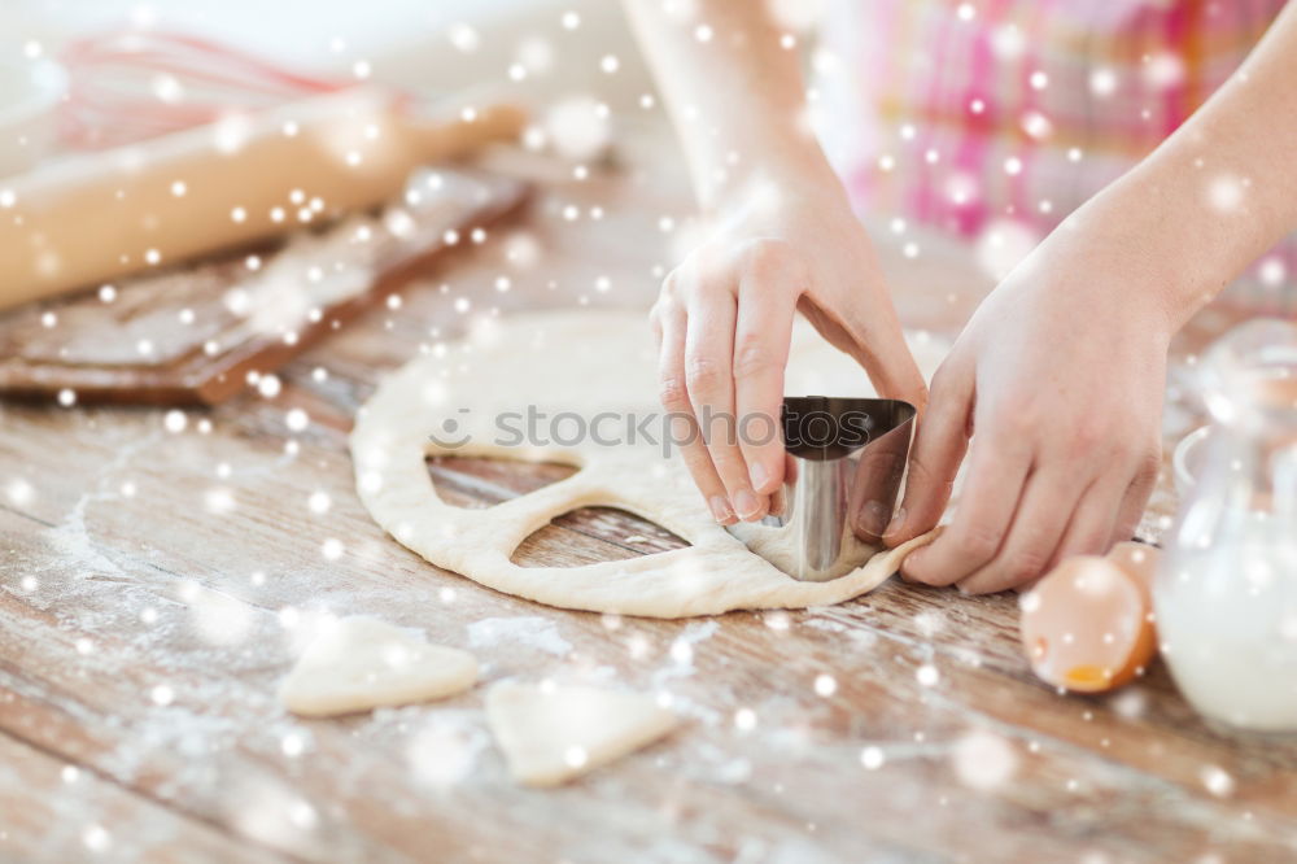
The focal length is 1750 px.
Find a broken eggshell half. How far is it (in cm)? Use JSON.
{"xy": [1092, 620], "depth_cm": 54.4}
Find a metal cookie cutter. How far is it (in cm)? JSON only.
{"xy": [833, 484], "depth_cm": 59.2}
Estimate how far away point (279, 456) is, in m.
0.713
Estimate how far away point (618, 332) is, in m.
0.820
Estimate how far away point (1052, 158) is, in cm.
83.2
